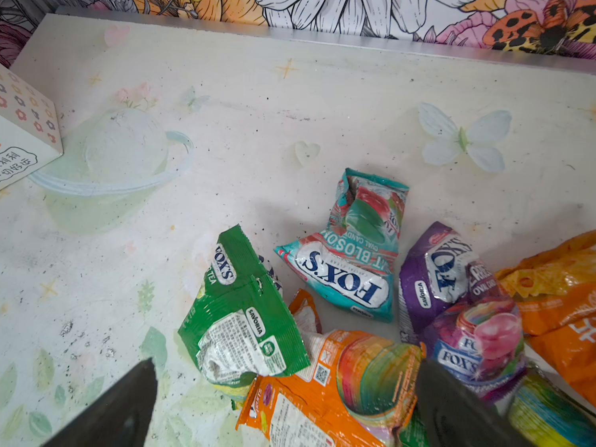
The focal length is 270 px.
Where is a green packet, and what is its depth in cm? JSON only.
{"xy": [239, 333], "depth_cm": 20.2}
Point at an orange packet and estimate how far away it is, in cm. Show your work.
Position in the image: (575, 279)
Edge pixels: (576, 236), (594, 311)
Size in the image = sqrt((594 - 576)^2 + (311 - 236)^2) = 77 px
Actual size: about 6.6 cm
Depth = focal length * actual size / size in the image = 270 * 6.6 / 77 = 23.1 cm
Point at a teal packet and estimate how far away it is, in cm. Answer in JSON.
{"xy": [342, 259], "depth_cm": 23.5}
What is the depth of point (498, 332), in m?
0.201
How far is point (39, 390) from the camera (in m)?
0.309
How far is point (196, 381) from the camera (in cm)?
28.6
